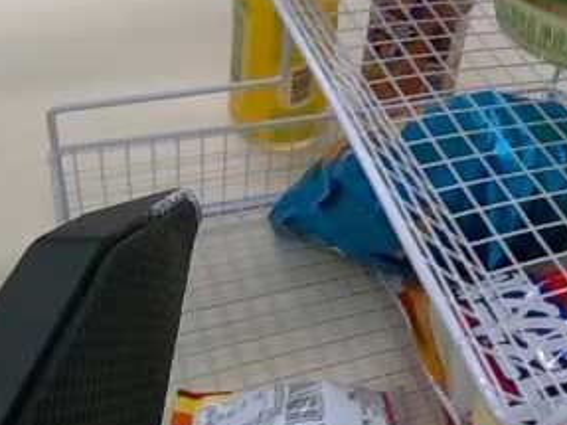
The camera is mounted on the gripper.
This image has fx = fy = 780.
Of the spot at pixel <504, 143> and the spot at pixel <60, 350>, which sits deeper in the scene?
spot at pixel <504, 143>
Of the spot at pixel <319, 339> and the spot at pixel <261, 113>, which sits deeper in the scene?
spot at pixel <261, 113>
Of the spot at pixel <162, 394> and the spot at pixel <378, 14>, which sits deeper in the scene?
spot at pixel <378, 14>
